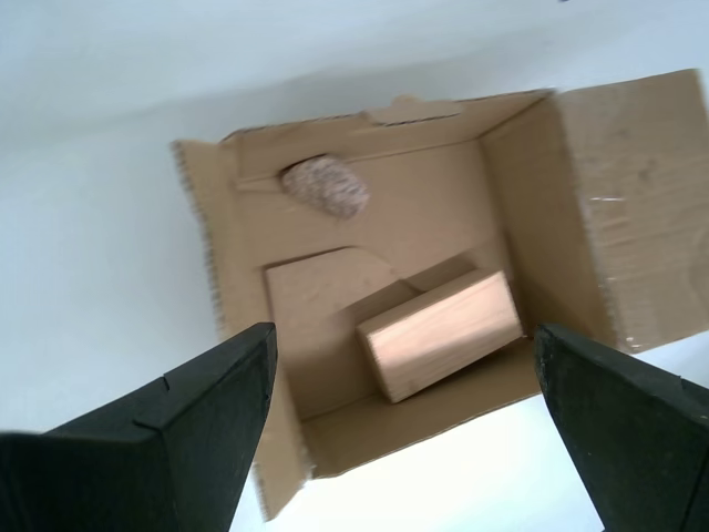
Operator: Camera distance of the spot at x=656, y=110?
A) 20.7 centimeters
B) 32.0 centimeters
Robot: B)
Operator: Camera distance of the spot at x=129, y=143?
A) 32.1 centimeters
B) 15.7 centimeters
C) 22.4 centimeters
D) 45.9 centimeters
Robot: A)
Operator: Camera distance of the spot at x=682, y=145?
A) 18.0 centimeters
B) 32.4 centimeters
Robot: B)
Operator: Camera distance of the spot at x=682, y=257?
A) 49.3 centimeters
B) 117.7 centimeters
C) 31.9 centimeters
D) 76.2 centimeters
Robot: C)
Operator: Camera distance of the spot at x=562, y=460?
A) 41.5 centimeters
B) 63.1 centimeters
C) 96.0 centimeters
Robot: A)
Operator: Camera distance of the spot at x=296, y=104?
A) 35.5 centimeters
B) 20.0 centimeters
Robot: A)
